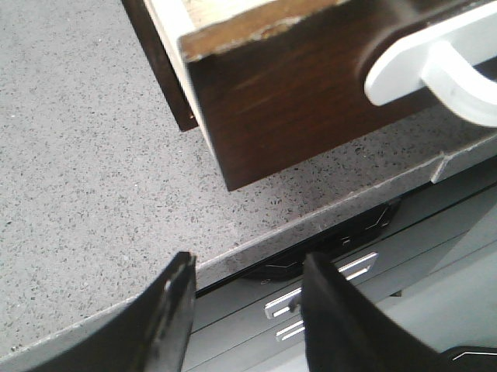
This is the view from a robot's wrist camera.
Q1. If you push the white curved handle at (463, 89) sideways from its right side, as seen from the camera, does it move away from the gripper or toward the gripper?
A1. Toward the gripper.

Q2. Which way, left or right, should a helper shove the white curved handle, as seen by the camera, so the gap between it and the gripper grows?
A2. Right.

